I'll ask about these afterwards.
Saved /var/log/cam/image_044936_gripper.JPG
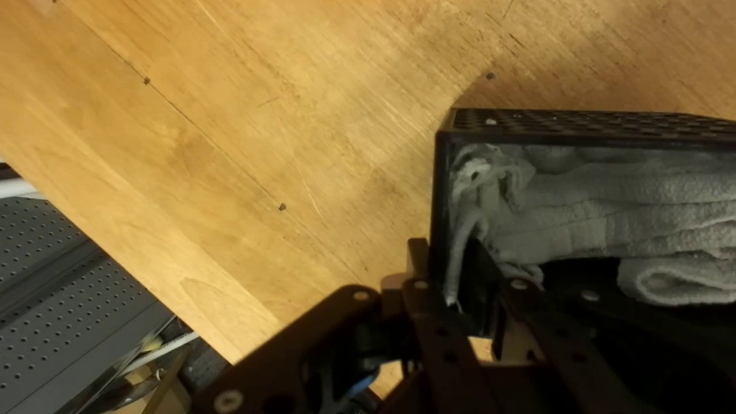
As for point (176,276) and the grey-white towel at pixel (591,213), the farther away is point (176,276).
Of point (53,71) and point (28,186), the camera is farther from point (28,186).
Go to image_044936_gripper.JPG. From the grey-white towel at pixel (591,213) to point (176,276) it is thirty-two centimetres.
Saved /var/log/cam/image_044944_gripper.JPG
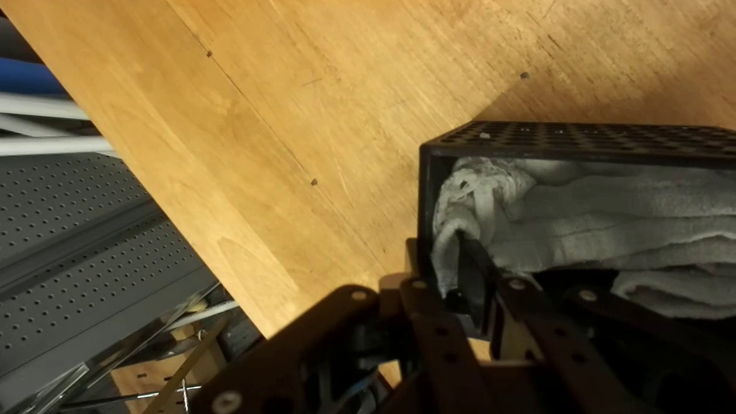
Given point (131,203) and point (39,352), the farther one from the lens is point (131,203).
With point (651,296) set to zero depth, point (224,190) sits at nineteen centimetres.
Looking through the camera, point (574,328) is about ten centimetres away.
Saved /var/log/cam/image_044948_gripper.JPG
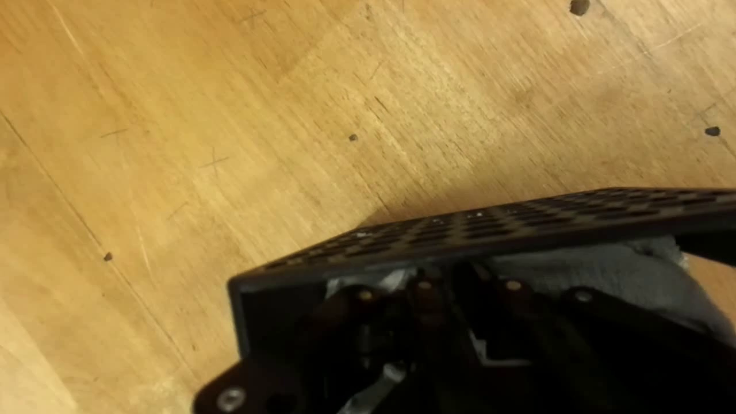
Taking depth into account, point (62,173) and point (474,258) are twenty-seven centimetres apart.
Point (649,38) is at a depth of twenty-one centimetres.
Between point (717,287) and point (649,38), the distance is thirteen centimetres.
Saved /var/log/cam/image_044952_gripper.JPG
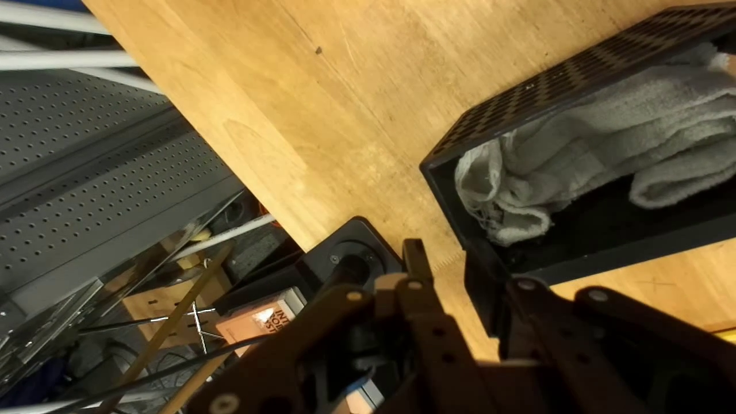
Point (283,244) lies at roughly one hundred forty-four centimetres from the camera.
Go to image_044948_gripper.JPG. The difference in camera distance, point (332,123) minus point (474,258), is thirteen centimetres.
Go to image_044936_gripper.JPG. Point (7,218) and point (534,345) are one hundred twelve centimetres apart.
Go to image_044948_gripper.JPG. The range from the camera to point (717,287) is twenty-one centimetres.
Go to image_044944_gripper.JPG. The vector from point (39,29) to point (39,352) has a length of sixty-four centimetres.
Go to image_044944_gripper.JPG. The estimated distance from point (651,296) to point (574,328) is eleven centimetres.
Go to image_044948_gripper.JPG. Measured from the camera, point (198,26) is twenty-five centimetres away.
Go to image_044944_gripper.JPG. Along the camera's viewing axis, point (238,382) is nine centimetres out.
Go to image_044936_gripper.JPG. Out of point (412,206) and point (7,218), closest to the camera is point (412,206).
